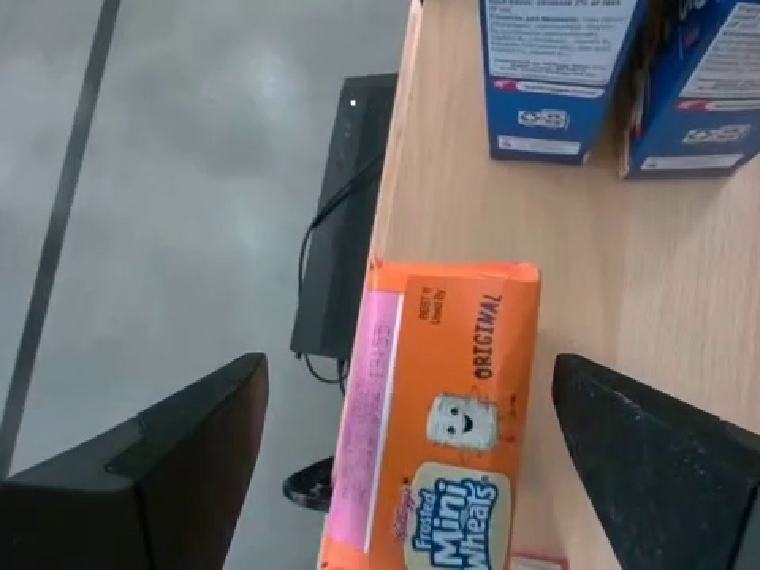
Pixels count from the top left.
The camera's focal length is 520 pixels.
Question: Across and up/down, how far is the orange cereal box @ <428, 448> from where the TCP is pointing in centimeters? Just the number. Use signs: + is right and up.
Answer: 0.1, -0.9

